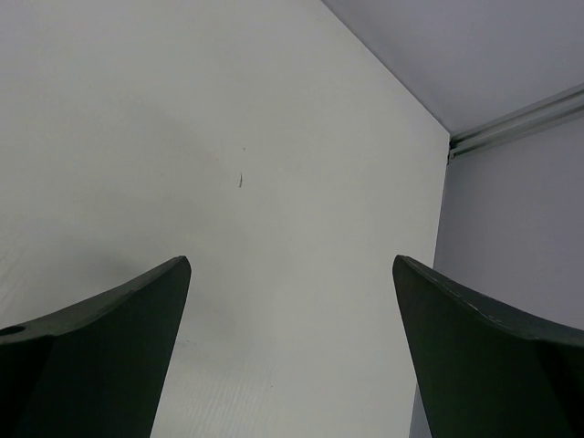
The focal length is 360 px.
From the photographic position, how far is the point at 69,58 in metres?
0.260

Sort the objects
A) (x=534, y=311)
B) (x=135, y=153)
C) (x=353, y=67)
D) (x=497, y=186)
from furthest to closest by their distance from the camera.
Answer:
(x=497, y=186)
(x=353, y=67)
(x=534, y=311)
(x=135, y=153)

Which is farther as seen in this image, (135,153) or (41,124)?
(135,153)

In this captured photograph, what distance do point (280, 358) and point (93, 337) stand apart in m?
0.251

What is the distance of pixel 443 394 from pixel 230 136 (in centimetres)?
27.9

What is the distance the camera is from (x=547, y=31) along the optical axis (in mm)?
428

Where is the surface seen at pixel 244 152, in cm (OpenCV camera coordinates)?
(-4.6, -6.6, 33.3)

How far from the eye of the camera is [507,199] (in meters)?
0.493

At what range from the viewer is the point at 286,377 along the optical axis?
0.312m

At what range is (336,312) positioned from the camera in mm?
359

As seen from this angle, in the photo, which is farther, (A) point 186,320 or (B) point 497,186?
(B) point 497,186

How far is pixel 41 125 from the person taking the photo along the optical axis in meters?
0.241

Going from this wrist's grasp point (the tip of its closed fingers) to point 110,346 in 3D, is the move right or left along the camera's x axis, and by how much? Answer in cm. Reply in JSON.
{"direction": "left", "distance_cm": 4.4}

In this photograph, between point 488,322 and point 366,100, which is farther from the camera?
point 366,100

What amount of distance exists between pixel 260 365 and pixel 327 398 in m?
0.081

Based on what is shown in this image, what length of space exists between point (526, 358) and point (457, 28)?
505mm

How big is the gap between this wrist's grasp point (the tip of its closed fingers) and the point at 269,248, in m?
0.180

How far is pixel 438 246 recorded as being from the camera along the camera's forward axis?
54.3 centimetres

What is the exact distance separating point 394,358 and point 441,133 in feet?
1.161

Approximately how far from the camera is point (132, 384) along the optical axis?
0.327 feet

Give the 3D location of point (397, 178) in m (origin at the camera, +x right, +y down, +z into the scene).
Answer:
(0.136, -0.059, 0.465)

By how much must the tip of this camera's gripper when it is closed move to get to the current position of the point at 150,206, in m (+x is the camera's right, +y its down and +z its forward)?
(-0.108, -0.031, 0.123)

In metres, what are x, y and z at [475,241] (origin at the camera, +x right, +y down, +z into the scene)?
(0.258, 0.025, 0.500)

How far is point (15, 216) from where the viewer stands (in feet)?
0.728

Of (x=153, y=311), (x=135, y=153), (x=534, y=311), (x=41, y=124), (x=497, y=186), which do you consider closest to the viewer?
(x=153, y=311)

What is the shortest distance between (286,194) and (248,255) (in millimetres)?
76

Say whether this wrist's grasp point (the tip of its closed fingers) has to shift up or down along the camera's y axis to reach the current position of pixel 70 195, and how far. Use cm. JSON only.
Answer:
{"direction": "up", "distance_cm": 3.7}
